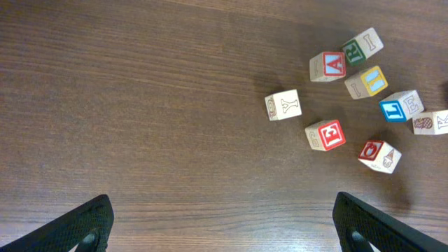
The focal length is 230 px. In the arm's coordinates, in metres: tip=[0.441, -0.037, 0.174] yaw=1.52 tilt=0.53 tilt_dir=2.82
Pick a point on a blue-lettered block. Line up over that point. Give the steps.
Blue-lettered block: pixel (400, 106)
Where the gripper would land: (200, 162)
Gap right in the image ≈ 0.251 m
Gap up in the image ≈ 0.072 m
Image right, in the arm's axes = (cos(yaw), sin(yaw)) = (cos(1.52), sin(1.52)) = (0.051, 0.999)
Image up, in the arm's axes = (-sin(yaw), cos(yaw)) = (-0.999, 0.051)
Move = gap right × image right + gap up × image up = 0.251 × (0.051, 0.999) + 0.072 × (-0.999, 0.051) = (-0.059, 0.254) m
New position = tip + move = (0.441, -0.037) + (-0.059, 0.254) = (0.382, 0.217) m
Length of the move = √((-0.059)² + 0.254²) = 0.261 m
Already lined up (within 0.02 m)? 0.261 ≥ 0.02, so no
